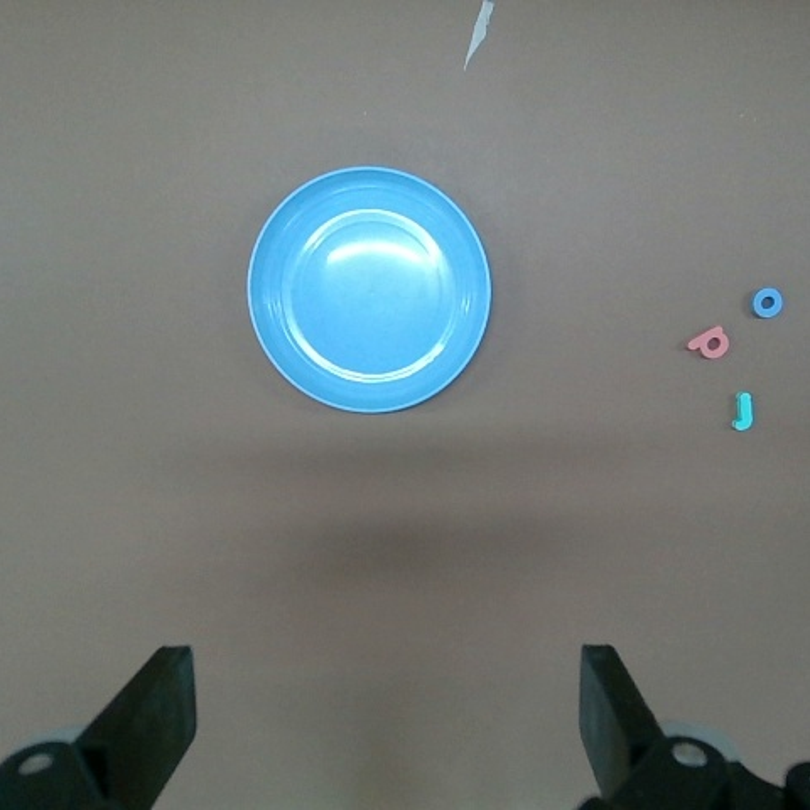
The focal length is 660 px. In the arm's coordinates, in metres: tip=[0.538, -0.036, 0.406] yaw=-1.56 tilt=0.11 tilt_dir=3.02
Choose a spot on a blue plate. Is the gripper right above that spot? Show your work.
Blue plate: pixel (367, 287)
Where the gripper would land: (424, 394)
Gap right in the picture ≈ -0.048 m
Gap up in the picture ≈ 0.090 m
Picture right, in the arm's axes = (cos(yaw), sin(yaw)) = (cos(-1.56), sin(-1.56)) = (0.011, -1.000)
Picture up, in the arm's axes = (-sin(yaw), cos(yaw)) = (1.000, 0.011)
Move = gap right × picture right + gap up × picture up = -0.048 × (0.011, -1.000) + 0.090 × (1.000, 0.011) = (0.089, 0.049) m
New position = tip + move = (0.538, -0.036) + (0.089, 0.049) = (0.627, 0.013) m
Length of the move = √(0.089² + 0.049²) = 0.102 m
Lined up (within 0.02 m)? 0.102 ≥ 0.02, so no
